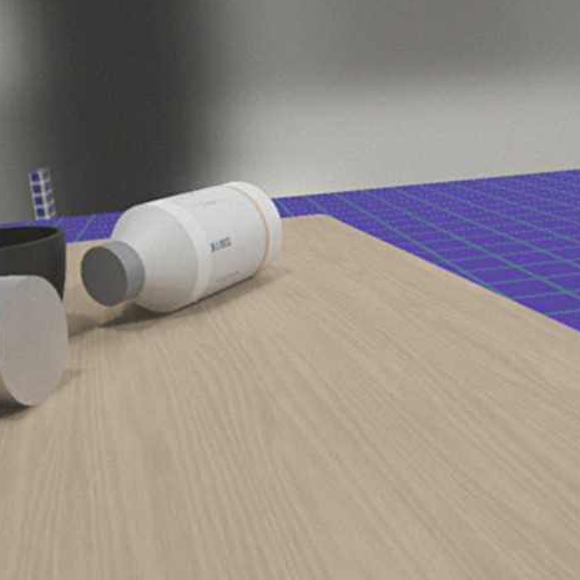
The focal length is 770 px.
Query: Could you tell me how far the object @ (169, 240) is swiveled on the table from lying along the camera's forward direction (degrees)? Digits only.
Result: 31
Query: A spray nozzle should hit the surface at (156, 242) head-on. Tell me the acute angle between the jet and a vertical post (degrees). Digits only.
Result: 58
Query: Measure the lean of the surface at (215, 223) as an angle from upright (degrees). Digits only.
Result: 31
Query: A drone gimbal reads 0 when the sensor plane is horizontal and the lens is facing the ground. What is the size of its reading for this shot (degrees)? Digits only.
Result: 76
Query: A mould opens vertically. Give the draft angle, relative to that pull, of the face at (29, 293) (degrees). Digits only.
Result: 0
